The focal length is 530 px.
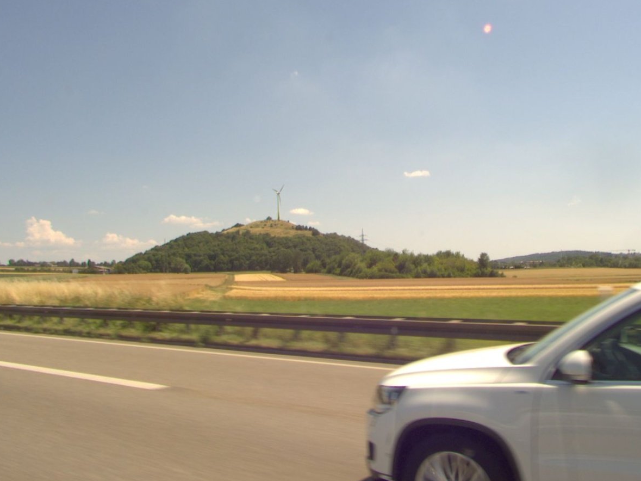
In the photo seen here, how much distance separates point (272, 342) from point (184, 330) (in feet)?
12.3

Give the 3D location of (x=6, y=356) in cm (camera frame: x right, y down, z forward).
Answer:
(-664, 241, 1201)

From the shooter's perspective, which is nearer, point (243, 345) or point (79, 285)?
point (243, 345)

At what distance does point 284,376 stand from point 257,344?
3.97 meters

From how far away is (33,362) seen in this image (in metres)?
11.0

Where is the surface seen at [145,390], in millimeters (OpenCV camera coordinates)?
(-2516, 2101, 7916)

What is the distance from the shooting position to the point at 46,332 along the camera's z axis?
59.9ft

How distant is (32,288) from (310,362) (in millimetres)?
24044

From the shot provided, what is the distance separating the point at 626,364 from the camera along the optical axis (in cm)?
276

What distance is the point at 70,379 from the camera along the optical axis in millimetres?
9027

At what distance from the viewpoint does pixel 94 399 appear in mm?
7411

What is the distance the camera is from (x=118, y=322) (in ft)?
56.8

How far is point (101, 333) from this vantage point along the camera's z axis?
16801 millimetres

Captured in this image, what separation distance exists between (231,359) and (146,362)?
5.36ft

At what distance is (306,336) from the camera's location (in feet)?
43.0

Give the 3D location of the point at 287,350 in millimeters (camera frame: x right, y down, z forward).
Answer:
(-737, 2414, 12143)

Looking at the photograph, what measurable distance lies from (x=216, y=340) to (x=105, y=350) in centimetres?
254

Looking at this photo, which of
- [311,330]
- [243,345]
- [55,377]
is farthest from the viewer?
[243,345]

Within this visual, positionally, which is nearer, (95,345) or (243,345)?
(243,345)

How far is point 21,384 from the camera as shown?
865cm

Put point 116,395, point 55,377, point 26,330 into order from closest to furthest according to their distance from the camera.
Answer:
1. point 116,395
2. point 55,377
3. point 26,330

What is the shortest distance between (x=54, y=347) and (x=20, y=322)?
789 centimetres

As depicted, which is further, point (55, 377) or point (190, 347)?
point (190, 347)
